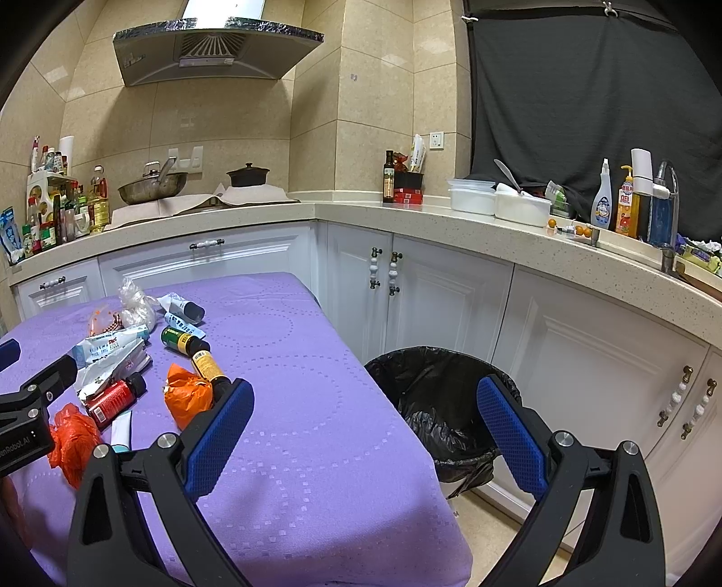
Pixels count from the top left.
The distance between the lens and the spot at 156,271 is 69.3 centimetres.
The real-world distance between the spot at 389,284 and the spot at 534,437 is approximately 67.5 centimetres.
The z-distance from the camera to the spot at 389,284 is 73.6 centimetres.
